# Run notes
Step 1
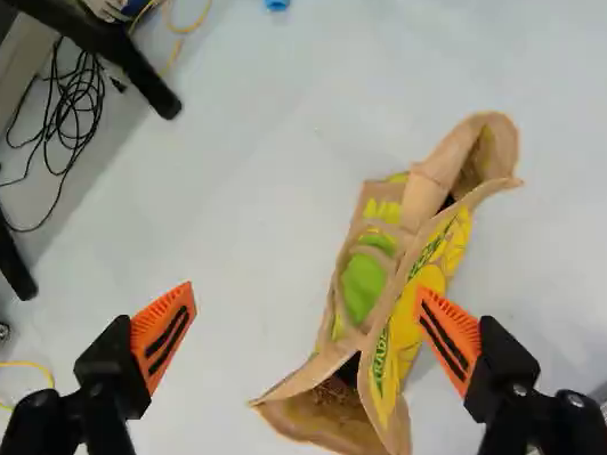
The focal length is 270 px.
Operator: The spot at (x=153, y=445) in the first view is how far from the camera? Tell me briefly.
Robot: About 0.781 m from the camera.
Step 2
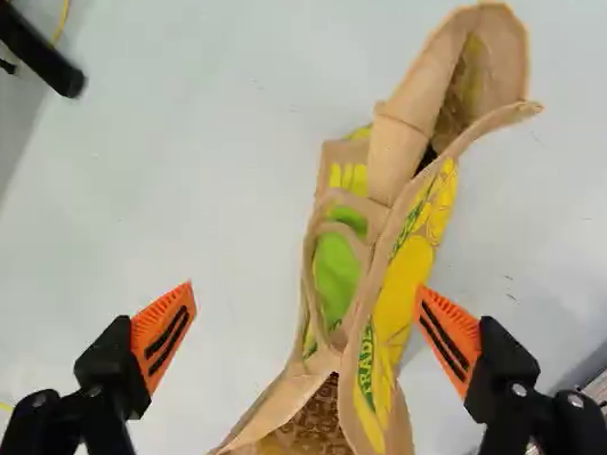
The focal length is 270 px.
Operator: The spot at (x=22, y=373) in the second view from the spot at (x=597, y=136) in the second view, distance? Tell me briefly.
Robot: roughly 1.472 m
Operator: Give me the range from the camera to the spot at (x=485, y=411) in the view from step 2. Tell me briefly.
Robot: Roughly 0.108 m from the viewpoint.
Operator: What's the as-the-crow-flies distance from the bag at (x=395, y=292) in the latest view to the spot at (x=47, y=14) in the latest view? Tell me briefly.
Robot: Approximately 0.944 m.
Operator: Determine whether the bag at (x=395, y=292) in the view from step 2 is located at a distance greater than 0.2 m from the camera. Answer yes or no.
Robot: Yes
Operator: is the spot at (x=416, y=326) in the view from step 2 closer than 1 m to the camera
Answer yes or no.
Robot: Yes
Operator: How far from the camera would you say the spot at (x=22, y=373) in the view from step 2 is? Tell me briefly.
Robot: Estimated at 0.785 m.
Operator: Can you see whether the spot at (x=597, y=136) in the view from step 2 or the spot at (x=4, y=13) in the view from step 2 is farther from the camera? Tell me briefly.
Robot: That would be the spot at (x=4, y=13) in the view from step 2.
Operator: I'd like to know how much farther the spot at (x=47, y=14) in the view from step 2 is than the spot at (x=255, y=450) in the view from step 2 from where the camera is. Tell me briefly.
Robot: It's 0.325 m deeper.
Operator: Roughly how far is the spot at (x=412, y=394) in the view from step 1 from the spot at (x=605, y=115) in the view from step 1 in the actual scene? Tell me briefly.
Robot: Approximately 0.649 m.
